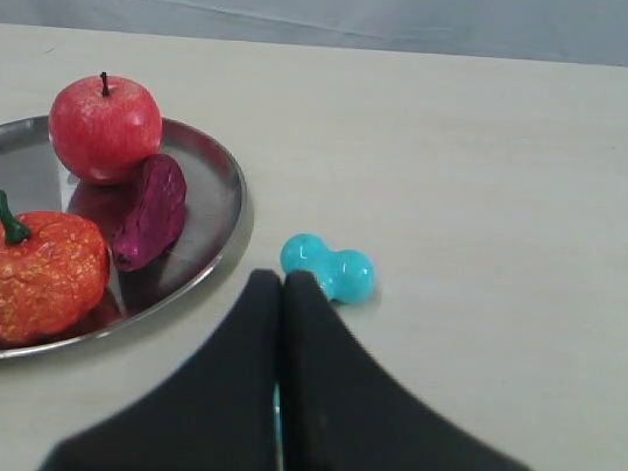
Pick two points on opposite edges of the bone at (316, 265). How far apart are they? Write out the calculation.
True span ≈ 6.0 cm
Edges: (281, 252), (374, 287)
Span in the image = √((374 - 281)² + (287 - 252)²) = 99 px
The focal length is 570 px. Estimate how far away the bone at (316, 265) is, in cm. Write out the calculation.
Distance = focal length · true span / span in the image = 570 · 6.0 / 99 = 34.5 cm
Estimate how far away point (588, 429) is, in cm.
28.4
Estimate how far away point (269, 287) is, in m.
0.107
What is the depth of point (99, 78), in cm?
43.3
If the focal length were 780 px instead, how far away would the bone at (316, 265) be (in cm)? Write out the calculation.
Distance = focal length · true span / span in the image = 780 · 6.0 / 99 = 47.3 cm
